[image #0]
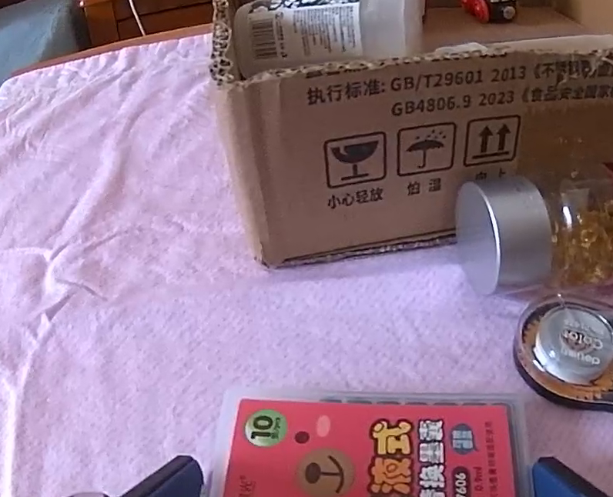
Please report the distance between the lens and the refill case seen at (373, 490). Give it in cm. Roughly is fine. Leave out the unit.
13

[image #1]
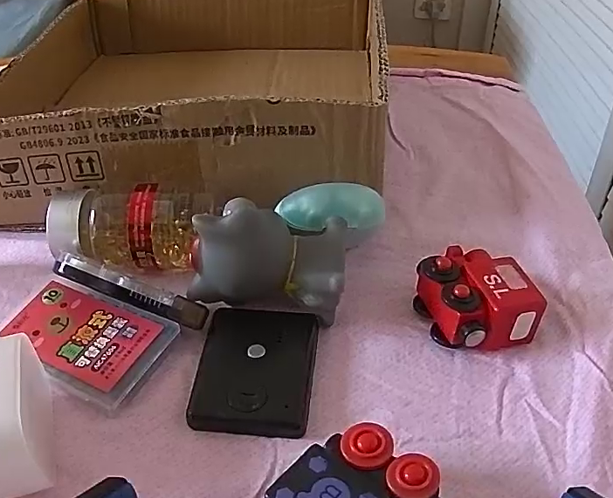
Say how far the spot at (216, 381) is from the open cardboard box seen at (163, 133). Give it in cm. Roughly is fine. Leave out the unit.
13

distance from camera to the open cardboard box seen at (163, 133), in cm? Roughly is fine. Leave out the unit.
33

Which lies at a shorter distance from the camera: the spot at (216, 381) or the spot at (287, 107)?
spot at (216, 381)

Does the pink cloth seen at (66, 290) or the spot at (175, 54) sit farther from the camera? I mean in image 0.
spot at (175, 54)

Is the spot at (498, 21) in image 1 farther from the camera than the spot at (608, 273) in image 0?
yes

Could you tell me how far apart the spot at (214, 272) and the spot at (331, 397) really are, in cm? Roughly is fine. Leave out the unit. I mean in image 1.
8

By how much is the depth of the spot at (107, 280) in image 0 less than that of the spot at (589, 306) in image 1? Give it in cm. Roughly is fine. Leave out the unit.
9

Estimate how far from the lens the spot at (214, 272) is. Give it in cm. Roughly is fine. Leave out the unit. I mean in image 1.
29

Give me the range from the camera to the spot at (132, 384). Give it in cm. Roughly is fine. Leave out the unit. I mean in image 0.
18

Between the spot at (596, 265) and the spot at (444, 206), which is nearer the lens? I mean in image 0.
spot at (596, 265)

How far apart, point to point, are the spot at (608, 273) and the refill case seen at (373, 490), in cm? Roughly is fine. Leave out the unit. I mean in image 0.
11

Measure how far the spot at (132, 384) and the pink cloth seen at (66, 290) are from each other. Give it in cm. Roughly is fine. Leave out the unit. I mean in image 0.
6

